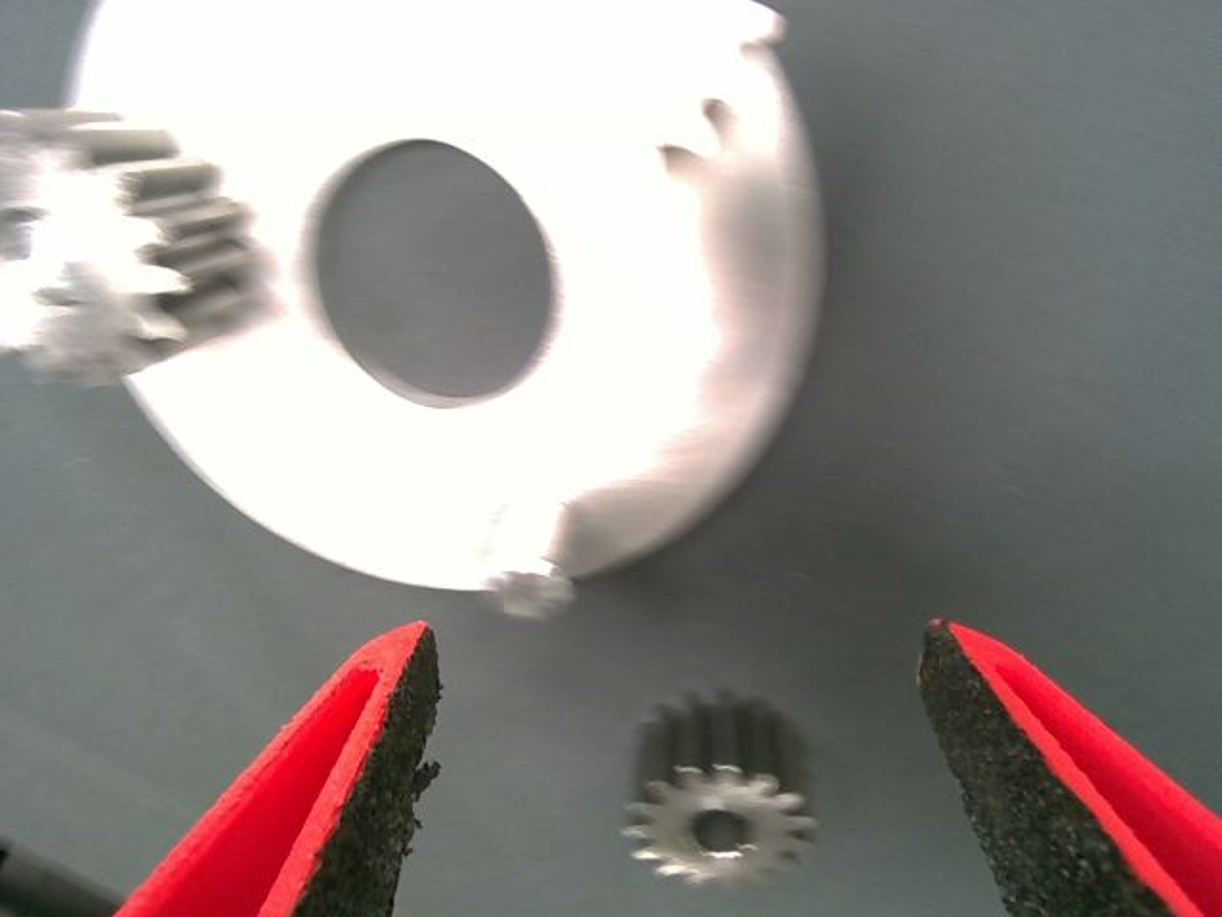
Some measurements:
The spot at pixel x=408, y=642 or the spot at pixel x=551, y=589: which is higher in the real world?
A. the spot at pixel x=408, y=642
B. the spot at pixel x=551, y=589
A.
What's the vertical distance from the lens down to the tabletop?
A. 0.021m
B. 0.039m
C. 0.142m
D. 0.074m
C.
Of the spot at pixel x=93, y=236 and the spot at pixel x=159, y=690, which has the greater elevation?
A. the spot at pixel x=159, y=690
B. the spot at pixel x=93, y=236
B.
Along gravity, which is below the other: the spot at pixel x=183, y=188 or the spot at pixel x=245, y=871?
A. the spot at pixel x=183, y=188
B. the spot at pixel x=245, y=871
A.
